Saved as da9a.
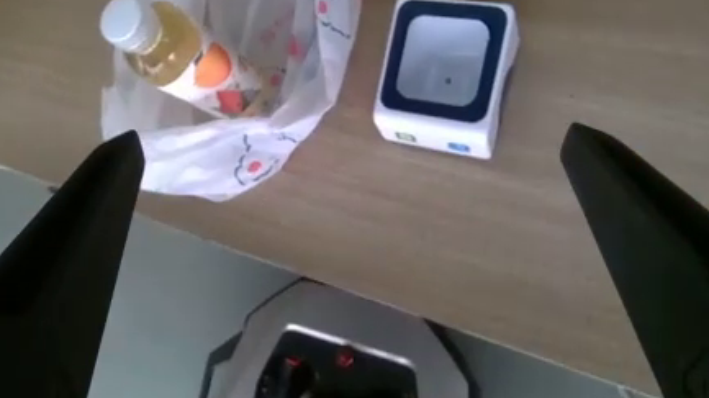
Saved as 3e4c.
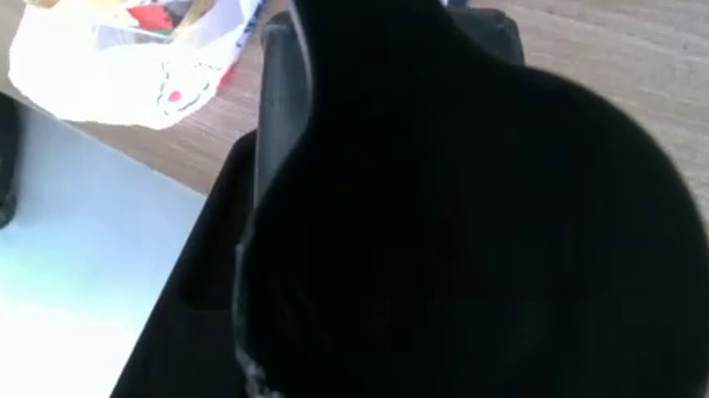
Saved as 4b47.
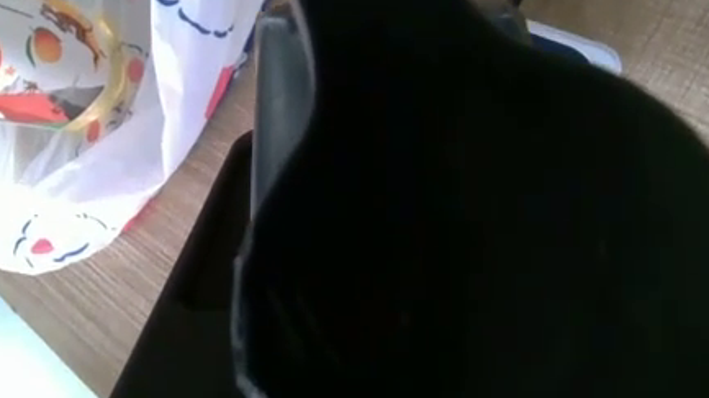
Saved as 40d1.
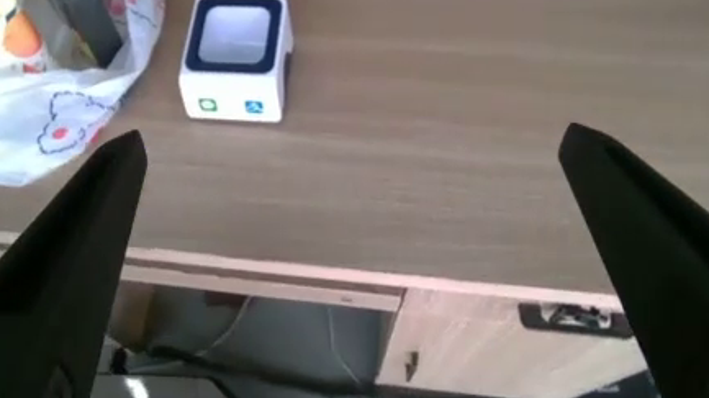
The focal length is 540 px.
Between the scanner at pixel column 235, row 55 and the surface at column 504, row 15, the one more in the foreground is the scanner at pixel column 235, row 55.
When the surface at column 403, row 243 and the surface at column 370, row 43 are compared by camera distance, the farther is the surface at column 370, row 43.
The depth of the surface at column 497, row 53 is 579 millimeters.
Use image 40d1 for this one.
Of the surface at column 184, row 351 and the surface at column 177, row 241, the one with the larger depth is the surface at column 184, row 351.
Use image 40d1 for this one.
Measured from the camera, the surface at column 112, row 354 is 1100 millimeters away.
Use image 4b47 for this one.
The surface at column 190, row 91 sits 189 millimeters from the camera.
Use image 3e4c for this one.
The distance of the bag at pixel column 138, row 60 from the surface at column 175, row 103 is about 49 millimeters.
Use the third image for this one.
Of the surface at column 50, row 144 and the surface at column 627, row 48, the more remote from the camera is the surface at column 50, row 144.
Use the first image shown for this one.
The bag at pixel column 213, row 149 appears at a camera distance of 452 millimeters.
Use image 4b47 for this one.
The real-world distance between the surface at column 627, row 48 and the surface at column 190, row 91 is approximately 156 millimeters.
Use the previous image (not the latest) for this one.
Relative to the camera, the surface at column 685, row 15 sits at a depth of 189 millimeters.
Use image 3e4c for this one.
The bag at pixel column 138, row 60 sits 370 millimeters from the camera.
